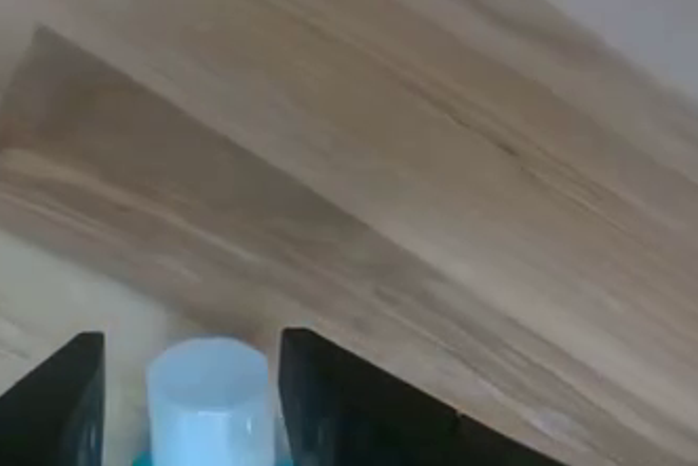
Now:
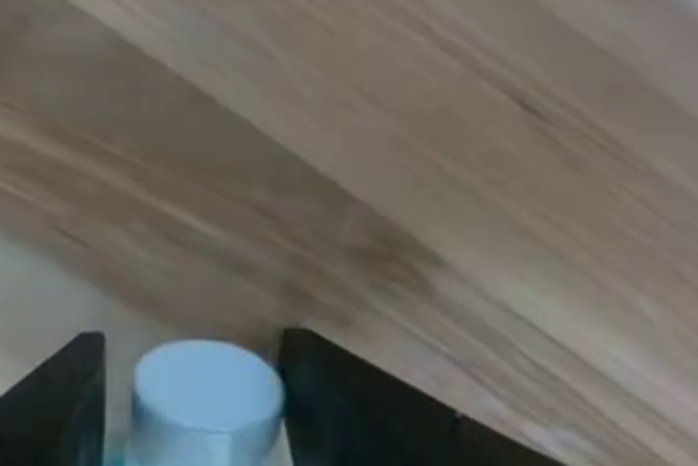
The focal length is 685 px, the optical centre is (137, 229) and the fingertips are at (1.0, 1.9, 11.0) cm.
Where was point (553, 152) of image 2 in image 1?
[531, 185]
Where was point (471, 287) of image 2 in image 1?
[466, 295]
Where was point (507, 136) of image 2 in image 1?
[492, 172]
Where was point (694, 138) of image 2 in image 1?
[649, 170]
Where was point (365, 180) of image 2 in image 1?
[372, 209]
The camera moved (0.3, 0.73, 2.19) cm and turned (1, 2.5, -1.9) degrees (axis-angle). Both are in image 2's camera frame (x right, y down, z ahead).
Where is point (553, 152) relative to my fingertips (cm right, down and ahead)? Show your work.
In image 1: (531, 185)
Lens distortion: small
With the camera's turn undone = (531, 185) rotated by (-1, -2.5, 1.9) degrees = (493, 210)
Parallax in x = 493 − 553 = -60 px
Pixels from centre = 493 − 137 = 356 px
Depth = (focal length × move right − pixels from centre × move ahead) / parallax = (685 × 0.3 − 356 × 2.19) / (-60) = (205.5 − 779.64) / (-60) = -574.14 / (-60) = 9.6 cm
Right of the camera = (x − centre x) × depth / focal length = (553 − 137) × 9.6 / 685 = 5.8 cm
Down from the camera = (y − centre y) × depth / focal length = (152 − 229) × 9.6 / 685 = -1.1 cm
From the fingertips = (right, down, depth) − fingertips = (5.8, -1.1, 9.6) − (1.0, 1.9, 11.0) = (4.8, -3.0, -1.4) cm
Would closing now pinch that exact spot? no
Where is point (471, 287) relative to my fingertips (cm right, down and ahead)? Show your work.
In image 1: (466, 295)
Lens distortion: small
With the camera's turn undone = (466, 295) rotated by (-1, -2.5, 1.9) degrees = (428, 316)
Parallax in x = 428 − 471 = -43 px
Pixels from centre = 428 − 137 = 291 px
Depth = (focal length × move right − pixels from centre × move ahead) / parallax = (685 × 0.3 − 291 × 2.19) / (-43) = (205.5 − 637.29) / (-43) = -431.79 / (-43) = 10.0 cm
Right of the camera = (x − centre x) × depth / focal length = (471 − 137) × 10.0 / 685 = 4.9 cm
Down from the camera = (y − centre y) × depth / focal length = (287 − 229) × 10.0 / 685 = 0.8 cm
From the fingertips = (right, down, depth) − fingertips = (4.9, 0.8, 10.0) − (1.0, 1.9, 11.0) = (3.9, -1.1, -1.0) cm
Would closing now pinch that exact spot? maybe
